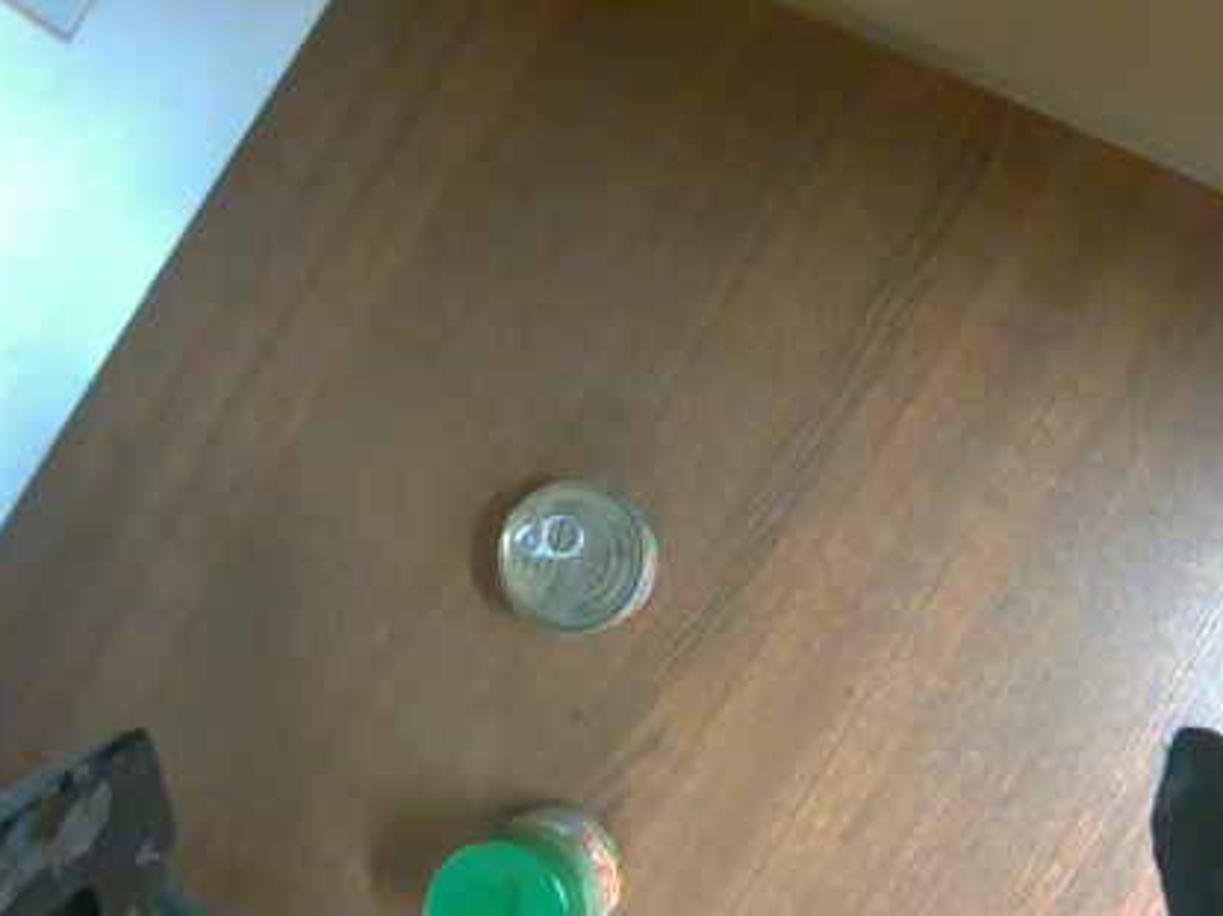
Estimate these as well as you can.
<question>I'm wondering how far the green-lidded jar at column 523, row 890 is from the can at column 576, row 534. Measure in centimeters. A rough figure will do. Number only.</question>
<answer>16</answer>
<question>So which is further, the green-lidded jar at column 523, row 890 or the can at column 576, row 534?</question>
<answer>can</answer>
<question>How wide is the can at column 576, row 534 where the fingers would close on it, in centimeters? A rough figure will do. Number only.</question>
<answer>8</answer>
